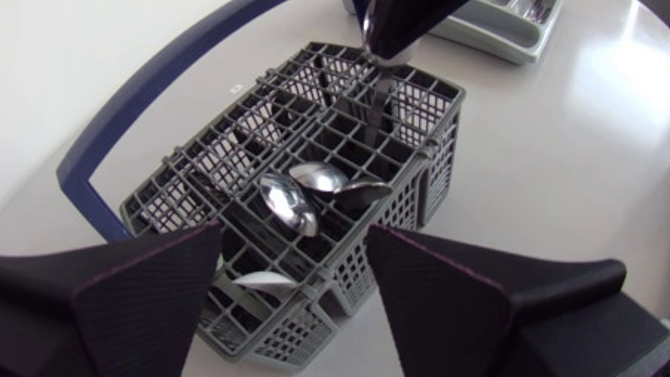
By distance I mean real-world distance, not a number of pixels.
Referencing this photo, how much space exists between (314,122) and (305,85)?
48 millimetres

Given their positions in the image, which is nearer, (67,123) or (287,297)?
(287,297)

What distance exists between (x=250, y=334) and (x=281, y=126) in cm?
13.5

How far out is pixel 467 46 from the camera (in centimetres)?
42.7

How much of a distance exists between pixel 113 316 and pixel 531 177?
0.342 metres

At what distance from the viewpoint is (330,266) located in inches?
6.30

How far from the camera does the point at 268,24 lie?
1.896ft

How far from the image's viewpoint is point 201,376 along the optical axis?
243 millimetres

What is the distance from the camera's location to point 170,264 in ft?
0.231

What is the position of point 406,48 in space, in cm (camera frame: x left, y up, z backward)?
(-2.9, 5.4, -12.3)

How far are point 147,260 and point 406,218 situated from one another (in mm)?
195

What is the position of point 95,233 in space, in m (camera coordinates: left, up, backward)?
(0.304, -0.069, -0.354)

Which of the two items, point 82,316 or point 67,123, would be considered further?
point 67,123

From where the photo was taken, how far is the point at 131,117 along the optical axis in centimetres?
11.4

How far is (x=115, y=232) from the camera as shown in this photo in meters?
0.129

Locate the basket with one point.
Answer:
(428, 172)

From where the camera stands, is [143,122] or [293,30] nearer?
[143,122]

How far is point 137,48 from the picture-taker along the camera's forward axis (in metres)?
0.552

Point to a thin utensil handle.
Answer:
[378,95]
